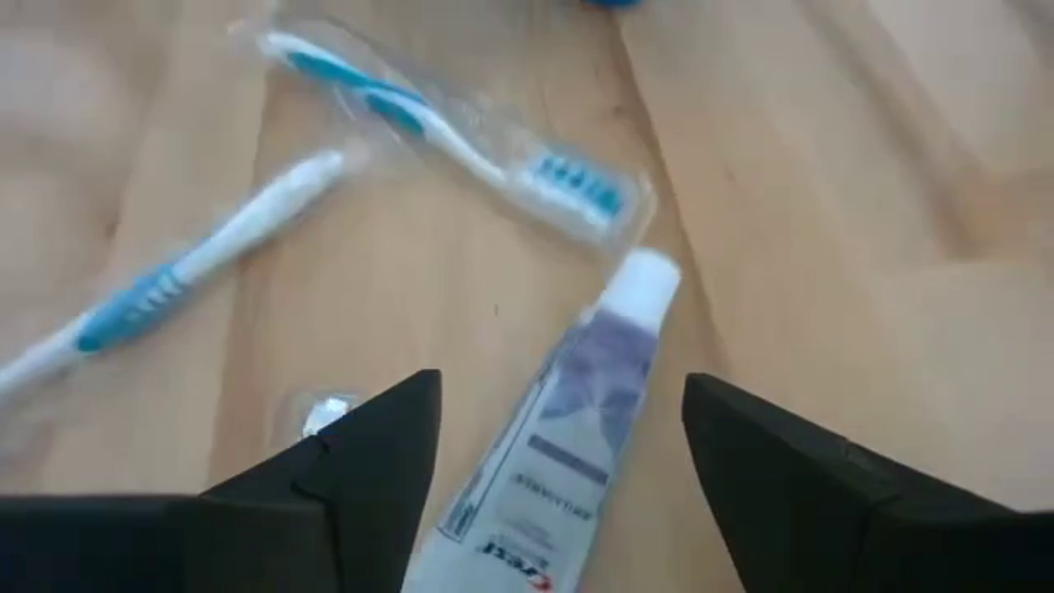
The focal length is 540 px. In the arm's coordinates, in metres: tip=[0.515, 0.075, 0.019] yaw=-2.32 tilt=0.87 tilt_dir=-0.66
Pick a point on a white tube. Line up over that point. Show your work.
White tube: pixel (560, 445)
Going straight down, the gripper lands at: (575, 409)
Error right in the image: about -0.004 m
Error up in the image: about -0.008 m
Image right, in the arm's axes = (cos(yaw), sin(yaw)) = (cos(-2.32), sin(-2.32)) = (-0.681, -0.732)
Image up, in the arm's axes = (-sin(yaw), cos(yaw)) = (0.732, -0.681)
Move = error right * image right + error up * image up = -0.004 * (-0.681, -0.732) + (-0.008) * (0.732, -0.681) = (-0.003, 0.008) m
Target = tip + move = (0.515, 0.075) + (-0.003, 0.008) = (0.512, 0.083) m
Length of the move = sqrt((-0.003)^2 + 0.008^2) = 0.009 m
Lined up to begin with (within 0.02 m)? 0.009 < 0.02, so yes
